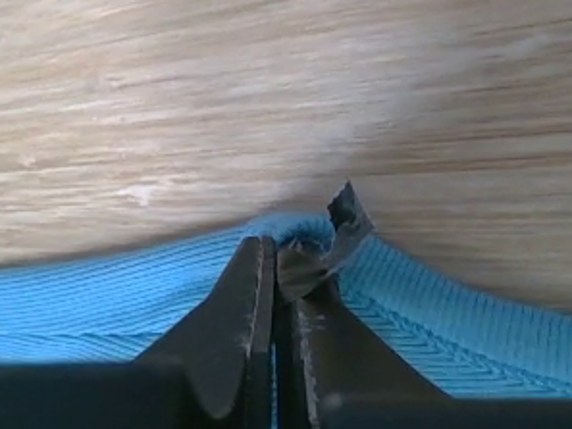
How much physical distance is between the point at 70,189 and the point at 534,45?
0.122 meters

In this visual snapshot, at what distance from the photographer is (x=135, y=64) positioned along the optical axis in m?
0.164

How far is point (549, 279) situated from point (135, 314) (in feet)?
0.348

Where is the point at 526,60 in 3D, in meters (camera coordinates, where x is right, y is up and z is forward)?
(0.039, 0.025, 0.120)

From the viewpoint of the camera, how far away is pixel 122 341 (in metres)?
0.204

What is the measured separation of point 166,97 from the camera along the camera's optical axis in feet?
0.535

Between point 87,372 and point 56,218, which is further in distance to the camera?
point 56,218

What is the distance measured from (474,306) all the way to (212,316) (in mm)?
62

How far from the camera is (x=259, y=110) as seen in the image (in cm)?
15.2

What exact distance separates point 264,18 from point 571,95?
2.28 inches

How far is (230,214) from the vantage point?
168mm

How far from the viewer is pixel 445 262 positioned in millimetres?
144

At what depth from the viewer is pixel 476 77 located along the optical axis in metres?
0.126

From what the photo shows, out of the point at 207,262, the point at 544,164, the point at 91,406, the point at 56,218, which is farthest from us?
the point at 56,218

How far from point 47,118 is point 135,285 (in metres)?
0.047

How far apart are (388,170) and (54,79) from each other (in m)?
0.087

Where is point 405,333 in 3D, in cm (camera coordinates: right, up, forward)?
(2.3, -2.3, 14.9)

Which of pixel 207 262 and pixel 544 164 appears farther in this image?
pixel 207 262

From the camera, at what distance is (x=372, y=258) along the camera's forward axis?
0.149 m

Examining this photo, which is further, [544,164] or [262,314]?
[544,164]

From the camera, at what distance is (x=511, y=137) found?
0.127 metres

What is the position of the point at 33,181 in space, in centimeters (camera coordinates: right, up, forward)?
(-6.6, 0.9, 19.9)

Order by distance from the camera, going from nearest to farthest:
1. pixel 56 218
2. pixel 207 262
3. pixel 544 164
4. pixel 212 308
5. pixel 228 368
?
pixel 228 368
pixel 212 308
pixel 544 164
pixel 207 262
pixel 56 218
